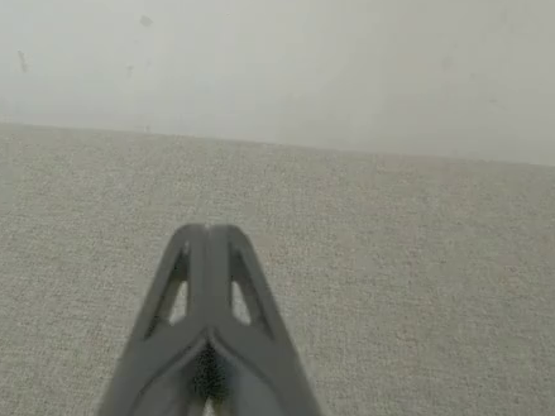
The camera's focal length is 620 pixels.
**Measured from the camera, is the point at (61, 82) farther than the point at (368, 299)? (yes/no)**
Yes

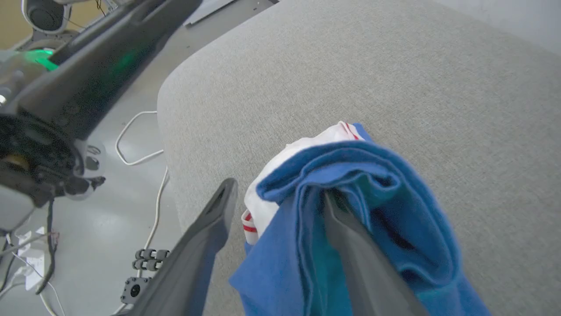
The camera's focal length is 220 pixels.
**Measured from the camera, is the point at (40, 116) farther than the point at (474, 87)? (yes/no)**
No

